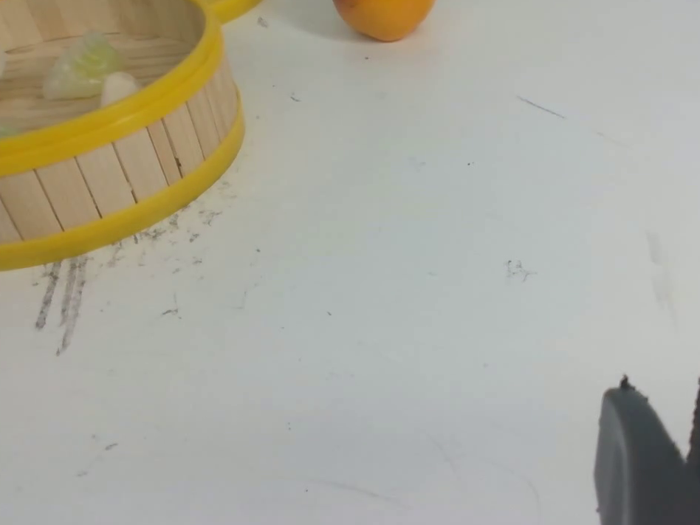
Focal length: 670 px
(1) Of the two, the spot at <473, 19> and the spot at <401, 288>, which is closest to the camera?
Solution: the spot at <401, 288>
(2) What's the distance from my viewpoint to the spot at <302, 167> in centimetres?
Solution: approximately 39.9 cm
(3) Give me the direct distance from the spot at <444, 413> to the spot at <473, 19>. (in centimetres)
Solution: approximately 37.9 cm
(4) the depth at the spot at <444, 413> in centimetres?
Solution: approximately 25.8 cm
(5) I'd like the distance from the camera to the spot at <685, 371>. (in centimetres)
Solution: approximately 25.8 cm
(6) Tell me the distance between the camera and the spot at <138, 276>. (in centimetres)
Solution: approximately 33.9 cm
